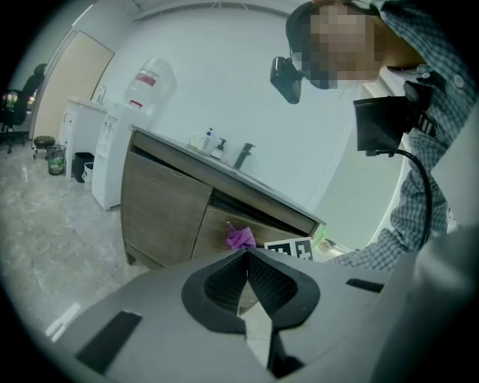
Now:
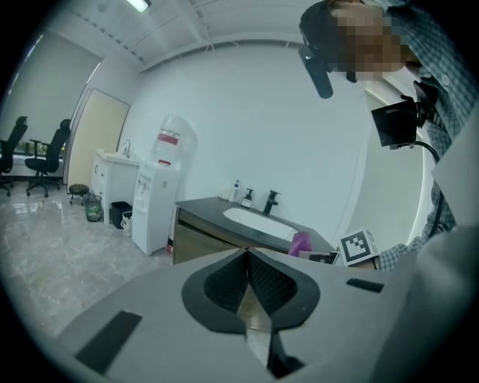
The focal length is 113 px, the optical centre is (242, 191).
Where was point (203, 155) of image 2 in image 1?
[179, 100]
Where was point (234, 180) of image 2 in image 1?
[207, 128]
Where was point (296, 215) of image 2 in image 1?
[268, 175]
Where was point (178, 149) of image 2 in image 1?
[154, 92]
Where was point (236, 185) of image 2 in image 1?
[208, 133]
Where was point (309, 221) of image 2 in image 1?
[281, 184]
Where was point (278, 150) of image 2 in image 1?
[261, 106]
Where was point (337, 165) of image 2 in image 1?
[319, 135]
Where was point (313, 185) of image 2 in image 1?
[291, 148]
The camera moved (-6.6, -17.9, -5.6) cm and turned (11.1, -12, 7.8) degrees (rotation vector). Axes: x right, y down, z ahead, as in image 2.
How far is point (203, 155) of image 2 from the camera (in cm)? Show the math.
In image 1: (179, 100)
Lens distortion: too large to triangulate
Depth ≈ 96.5 cm
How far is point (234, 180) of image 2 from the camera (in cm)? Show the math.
In image 1: (207, 128)
Lens distortion: too large to triangulate
Depth ≈ 90.4 cm
